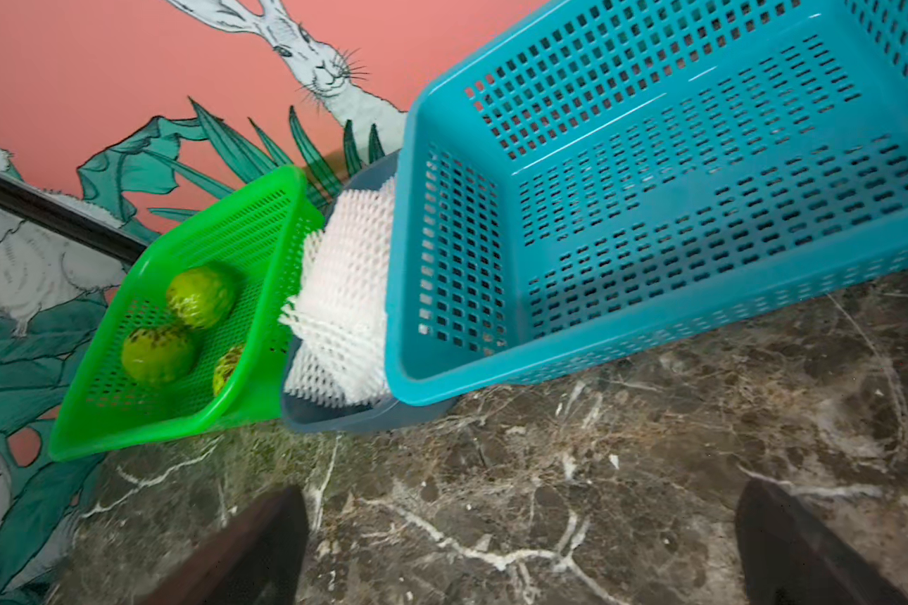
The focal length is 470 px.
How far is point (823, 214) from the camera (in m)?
0.288
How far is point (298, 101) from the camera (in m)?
0.542
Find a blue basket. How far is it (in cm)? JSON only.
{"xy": [878, 55], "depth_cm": 30.7}
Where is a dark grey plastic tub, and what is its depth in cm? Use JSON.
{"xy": [376, 416], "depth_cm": 32.6}
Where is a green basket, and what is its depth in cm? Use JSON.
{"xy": [249, 231], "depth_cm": 57.4}
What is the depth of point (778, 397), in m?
0.261
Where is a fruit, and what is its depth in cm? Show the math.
Pixel: (203, 290)
Endpoints: (182, 273), (225, 316)
Apparent size = √((225 − 182)² + (316 − 273)²) = 61 px
Real size ≈ 7.3 cm
Depth = focal length × real size ÷ apparent size = 470 × 7.3 ÷ 61 = 56.2 cm
